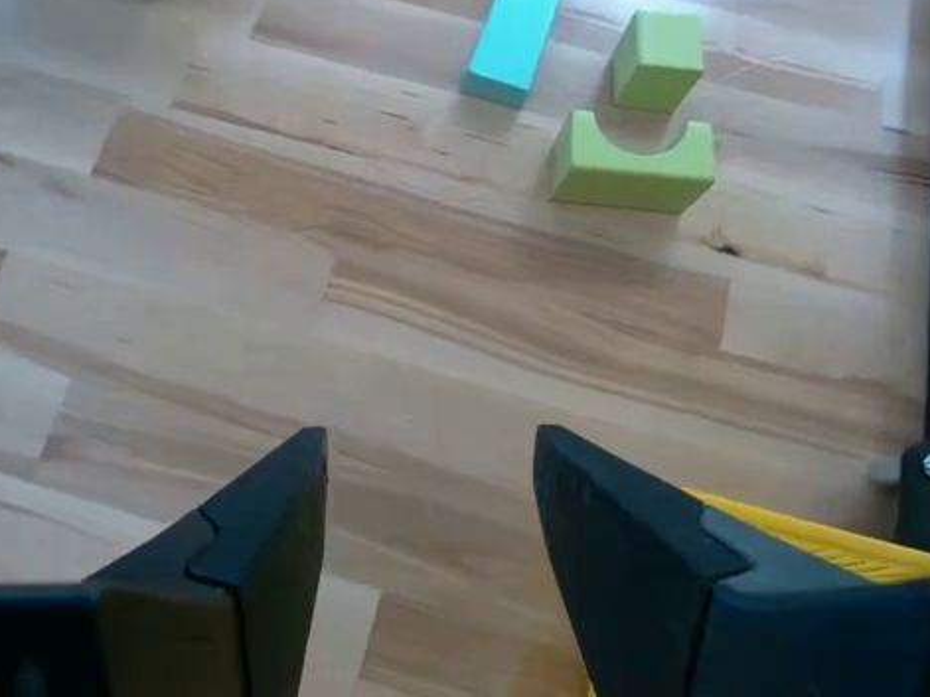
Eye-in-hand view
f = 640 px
Suppose a robot drags the green arch block seen at (605, 174) a little to the left. Relative to the image, is that toward the centre or away from the centre? toward the centre
If the arm jogs its gripper a bit to the right in the camera image, does that move it away from or toward the green arch block seen at (605, 174)? toward
Would the green cube seen at (656, 62) sit on the left once the photo is rotated through 180 degrees? yes
